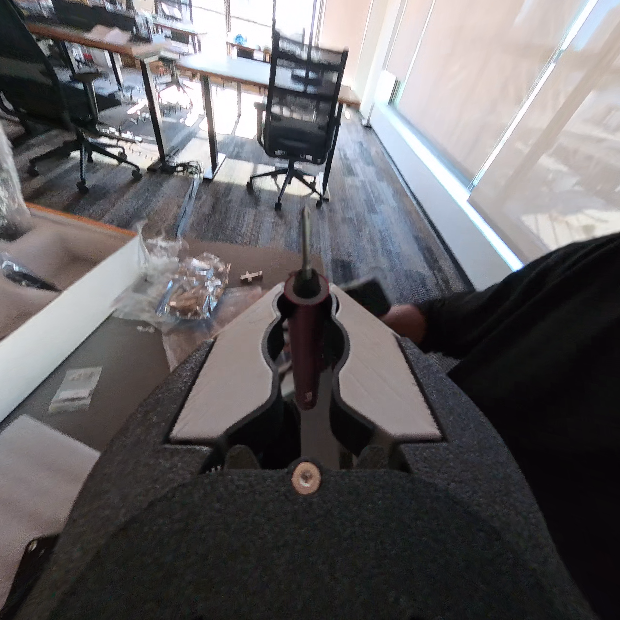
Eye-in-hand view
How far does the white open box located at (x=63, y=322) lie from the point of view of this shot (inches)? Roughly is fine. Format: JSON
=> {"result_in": 14}
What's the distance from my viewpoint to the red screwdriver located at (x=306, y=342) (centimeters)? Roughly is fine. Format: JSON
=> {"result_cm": 13}
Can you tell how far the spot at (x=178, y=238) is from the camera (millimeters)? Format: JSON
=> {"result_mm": 543}
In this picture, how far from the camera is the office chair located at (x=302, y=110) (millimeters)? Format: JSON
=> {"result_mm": 1781}
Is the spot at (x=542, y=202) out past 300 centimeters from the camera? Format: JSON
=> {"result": false}
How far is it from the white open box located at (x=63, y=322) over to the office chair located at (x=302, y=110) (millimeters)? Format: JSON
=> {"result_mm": 2008}
